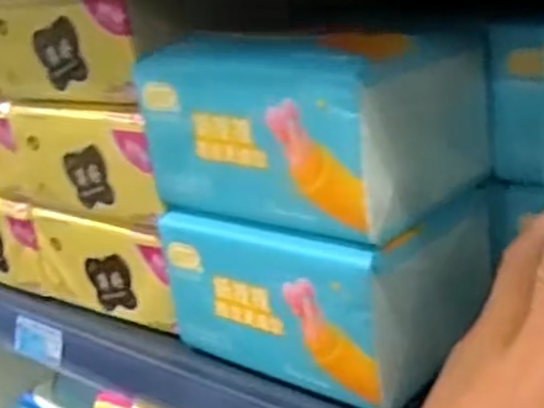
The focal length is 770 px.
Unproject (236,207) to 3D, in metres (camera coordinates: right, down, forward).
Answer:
(-0.025, 0.003, 0.549)

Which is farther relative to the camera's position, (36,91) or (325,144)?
(36,91)

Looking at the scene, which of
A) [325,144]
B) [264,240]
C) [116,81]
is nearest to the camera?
[325,144]

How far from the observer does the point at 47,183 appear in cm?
73.5

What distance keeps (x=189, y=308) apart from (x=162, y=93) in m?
0.18

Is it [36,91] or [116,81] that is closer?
[116,81]

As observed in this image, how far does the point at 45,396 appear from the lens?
0.89 meters

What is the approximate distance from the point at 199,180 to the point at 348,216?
0.464 feet

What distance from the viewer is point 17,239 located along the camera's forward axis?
0.80 m

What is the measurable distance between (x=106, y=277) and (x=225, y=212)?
21.0 cm

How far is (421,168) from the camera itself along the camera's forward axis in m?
0.51

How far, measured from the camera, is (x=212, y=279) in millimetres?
588

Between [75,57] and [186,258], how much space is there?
0.19 m

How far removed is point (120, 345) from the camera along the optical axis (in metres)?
0.71

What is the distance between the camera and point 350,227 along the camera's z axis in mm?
477

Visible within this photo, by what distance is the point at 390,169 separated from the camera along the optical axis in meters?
0.48

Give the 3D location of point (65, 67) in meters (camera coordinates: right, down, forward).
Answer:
(-0.168, -0.112, 0.646)

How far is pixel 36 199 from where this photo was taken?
2.490ft

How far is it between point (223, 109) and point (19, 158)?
0.31 metres

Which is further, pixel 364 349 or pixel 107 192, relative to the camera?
pixel 107 192

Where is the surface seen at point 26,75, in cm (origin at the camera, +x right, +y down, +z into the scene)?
(-21.2, -11.1, 68.6)

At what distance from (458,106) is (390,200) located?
0.333 feet

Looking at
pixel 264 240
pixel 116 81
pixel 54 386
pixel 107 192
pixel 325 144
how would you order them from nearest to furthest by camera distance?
pixel 325 144 → pixel 264 240 → pixel 116 81 → pixel 107 192 → pixel 54 386
